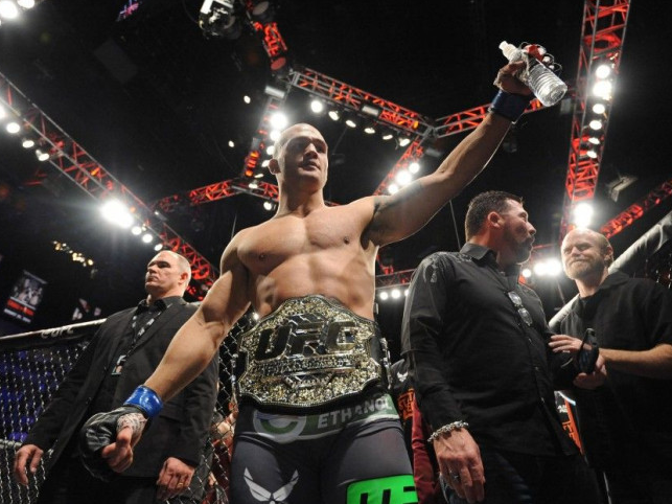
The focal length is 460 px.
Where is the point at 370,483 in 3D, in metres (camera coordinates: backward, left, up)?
(-1.14, -0.09, -0.57)

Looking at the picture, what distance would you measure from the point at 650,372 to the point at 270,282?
5.07ft

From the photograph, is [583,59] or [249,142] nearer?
[583,59]

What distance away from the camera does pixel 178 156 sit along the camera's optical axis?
16.1 meters

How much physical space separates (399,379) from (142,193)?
14.9 m

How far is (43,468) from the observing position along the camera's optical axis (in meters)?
2.96

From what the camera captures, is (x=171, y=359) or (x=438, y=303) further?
(x=438, y=303)

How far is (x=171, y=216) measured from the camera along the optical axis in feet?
38.6

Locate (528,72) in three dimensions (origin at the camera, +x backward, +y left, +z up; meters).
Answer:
(-1.59, -0.66, 0.62)

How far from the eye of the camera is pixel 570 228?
839 cm

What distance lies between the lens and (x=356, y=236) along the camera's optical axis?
1.70 m

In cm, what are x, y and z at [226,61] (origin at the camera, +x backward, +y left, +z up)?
(-1401, 338, 586)

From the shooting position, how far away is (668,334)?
6.35 feet

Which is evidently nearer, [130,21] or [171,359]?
[171,359]

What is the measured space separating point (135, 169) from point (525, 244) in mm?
15943

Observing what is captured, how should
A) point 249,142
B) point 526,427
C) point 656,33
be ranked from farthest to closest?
1. point 249,142
2. point 656,33
3. point 526,427

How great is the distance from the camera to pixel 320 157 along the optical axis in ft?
6.66

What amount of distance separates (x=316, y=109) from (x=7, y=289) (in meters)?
14.2

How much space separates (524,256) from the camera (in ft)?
7.44

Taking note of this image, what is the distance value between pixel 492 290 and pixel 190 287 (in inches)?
427

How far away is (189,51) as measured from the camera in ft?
45.6

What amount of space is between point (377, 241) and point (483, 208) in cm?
81

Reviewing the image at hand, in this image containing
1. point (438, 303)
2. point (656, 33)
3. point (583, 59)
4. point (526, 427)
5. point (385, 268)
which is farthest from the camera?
point (385, 268)
